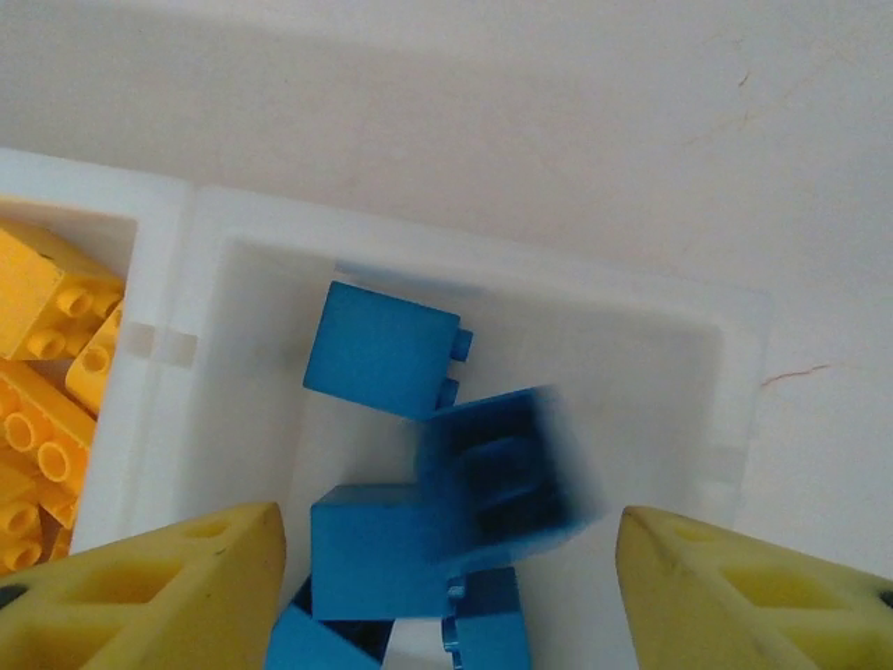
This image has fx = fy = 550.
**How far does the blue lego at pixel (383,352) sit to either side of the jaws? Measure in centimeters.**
For the blue lego at pixel (383,352): 1.9cm left.

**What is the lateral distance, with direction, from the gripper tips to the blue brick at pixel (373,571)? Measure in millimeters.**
21mm left to line up with the blue brick at pixel (373,571).

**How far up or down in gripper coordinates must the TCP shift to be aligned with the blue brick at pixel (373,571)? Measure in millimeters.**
In the tool frame, the vertical correction needed to align with the blue brick at pixel (373,571) is 55mm down.

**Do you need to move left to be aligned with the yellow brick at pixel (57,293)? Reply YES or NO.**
YES.

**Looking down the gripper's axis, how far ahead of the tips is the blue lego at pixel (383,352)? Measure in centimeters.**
Estimated 6.5cm.

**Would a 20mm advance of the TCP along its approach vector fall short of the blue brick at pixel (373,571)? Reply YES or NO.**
YES.

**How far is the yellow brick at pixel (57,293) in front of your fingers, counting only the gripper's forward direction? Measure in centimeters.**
About 8.2cm along the axis.

